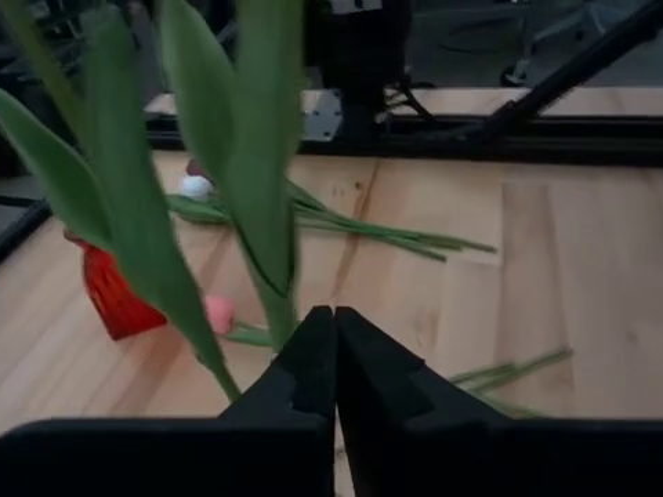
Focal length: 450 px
In the depth comparison of the spot at (339, 62) and the spot at (15, 372), the closer one is the spot at (15, 372).
Relative to the camera, the spot at (631, 323) sits at a depth of 34.5 cm.
The image puts the spot at (515, 251) at a depth of 41.1 cm.
The spot at (419, 351) is at a depth of 34.7 cm.
